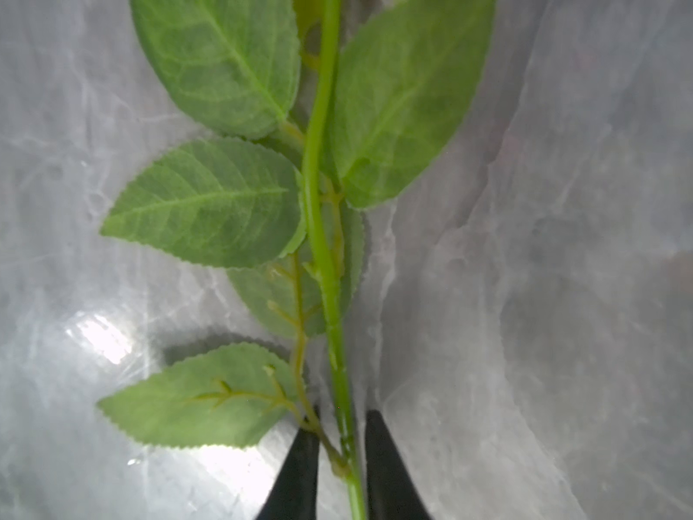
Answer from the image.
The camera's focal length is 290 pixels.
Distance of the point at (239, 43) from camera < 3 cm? Nope.
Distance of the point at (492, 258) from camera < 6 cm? Nope.
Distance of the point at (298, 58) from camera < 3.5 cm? Nope.
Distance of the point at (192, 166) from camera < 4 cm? Nope.
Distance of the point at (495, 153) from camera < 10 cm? Yep.
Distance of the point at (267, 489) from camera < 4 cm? Nope.
